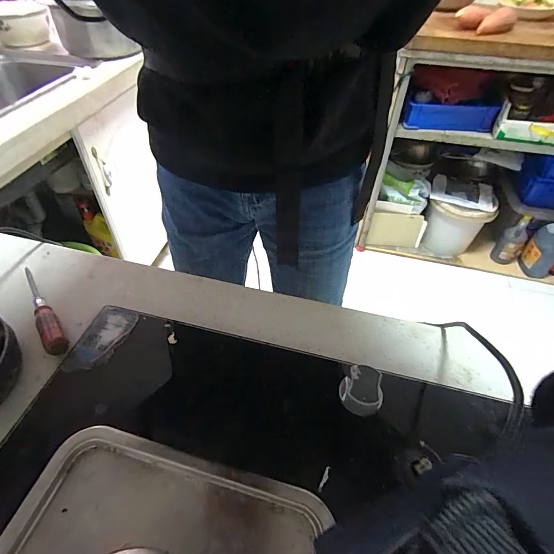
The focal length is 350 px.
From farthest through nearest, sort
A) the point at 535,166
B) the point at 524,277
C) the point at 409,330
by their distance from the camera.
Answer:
the point at 524,277 → the point at 535,166 → the point at 409,330

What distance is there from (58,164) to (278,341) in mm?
945

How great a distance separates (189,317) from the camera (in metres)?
0.382

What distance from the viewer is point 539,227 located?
1455 mm

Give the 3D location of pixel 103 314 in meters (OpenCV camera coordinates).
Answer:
(-0.188, 0.040, 0.372)

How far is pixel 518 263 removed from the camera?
4.989ft

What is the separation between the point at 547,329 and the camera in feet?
4.541

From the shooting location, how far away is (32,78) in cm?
105.5

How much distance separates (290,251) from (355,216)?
0.422ft

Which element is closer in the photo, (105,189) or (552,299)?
(105,189)

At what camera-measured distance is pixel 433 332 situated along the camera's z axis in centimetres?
37.9

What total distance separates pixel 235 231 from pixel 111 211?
0.652 metres

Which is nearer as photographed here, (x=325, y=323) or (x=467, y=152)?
(x=325, y=323)

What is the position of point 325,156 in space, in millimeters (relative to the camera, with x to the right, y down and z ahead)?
(59, -151, 446)

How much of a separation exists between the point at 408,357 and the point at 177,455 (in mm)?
234

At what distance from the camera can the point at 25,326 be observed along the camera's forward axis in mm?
359

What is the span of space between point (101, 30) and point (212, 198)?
2.549 ft

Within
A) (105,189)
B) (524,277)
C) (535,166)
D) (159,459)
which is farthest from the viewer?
(524,277)

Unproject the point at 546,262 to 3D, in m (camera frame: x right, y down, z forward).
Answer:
(1.071, -0.055, 1.448)

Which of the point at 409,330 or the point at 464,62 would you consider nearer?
the point at 409,330

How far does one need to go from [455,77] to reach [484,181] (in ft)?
1.543

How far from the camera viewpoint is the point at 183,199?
1.697 ft

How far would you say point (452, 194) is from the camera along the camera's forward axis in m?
1.436
